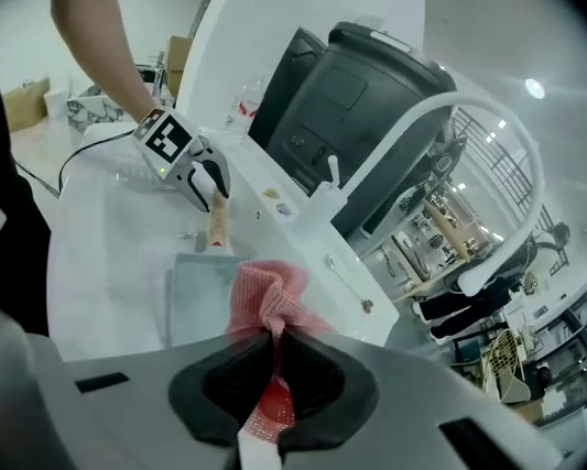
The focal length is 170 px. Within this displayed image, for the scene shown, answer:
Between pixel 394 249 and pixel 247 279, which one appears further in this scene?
pixel 394 249

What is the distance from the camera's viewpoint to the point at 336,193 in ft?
0.883

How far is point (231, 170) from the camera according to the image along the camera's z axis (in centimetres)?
41.2

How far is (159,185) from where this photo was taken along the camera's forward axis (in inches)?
14.27

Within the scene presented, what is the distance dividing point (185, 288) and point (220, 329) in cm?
10.6

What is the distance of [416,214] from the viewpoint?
2.641 ft

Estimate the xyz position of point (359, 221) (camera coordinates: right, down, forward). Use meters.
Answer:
(0.279, -0.057, 0.682)

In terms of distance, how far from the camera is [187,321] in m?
0.250

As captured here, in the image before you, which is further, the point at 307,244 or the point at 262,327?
the point at 307,244

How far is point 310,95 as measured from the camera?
557 millimetres

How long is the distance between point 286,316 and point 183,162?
29.3 cm

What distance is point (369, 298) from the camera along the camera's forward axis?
1.034 feet

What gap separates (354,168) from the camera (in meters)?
0.566

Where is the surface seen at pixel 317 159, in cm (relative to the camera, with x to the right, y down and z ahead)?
(9.7, -29.8, 62.4)

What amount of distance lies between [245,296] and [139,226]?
366 mm

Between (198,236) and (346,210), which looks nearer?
(198,236)

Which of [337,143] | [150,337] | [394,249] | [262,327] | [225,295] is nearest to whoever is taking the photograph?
[262,327]

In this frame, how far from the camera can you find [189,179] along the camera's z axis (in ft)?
0.879

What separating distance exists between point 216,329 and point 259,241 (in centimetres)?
21.2

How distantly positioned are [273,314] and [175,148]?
0.267 metres

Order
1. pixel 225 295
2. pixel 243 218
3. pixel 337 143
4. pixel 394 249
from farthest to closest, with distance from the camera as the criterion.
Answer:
pixel 394 249 > pixel 337 143 > pixel 243 218 > pixel 225 295

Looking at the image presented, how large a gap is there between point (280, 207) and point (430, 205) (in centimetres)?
82.8

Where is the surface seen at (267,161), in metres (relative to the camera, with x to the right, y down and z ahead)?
(-0.076, -0.220, 0.468)
